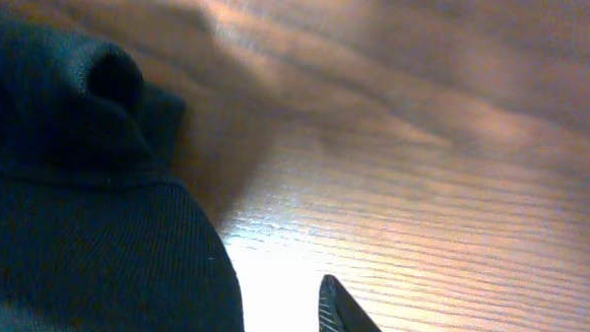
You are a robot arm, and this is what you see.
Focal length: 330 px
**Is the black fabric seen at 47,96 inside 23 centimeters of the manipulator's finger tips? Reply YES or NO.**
YES

